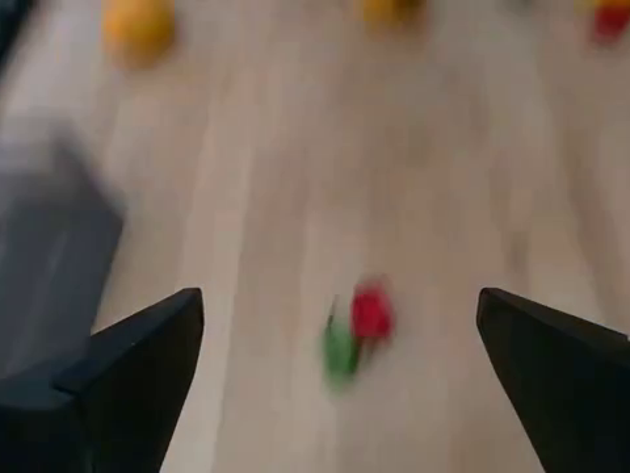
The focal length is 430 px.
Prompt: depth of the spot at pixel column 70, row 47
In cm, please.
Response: 46.5

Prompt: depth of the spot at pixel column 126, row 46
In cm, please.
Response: 41.2

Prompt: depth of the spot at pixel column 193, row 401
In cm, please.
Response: 27.1

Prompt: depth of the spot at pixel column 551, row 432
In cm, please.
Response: 8.1

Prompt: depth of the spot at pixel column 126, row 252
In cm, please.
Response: 33.1

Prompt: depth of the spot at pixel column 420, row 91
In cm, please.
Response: 36.4

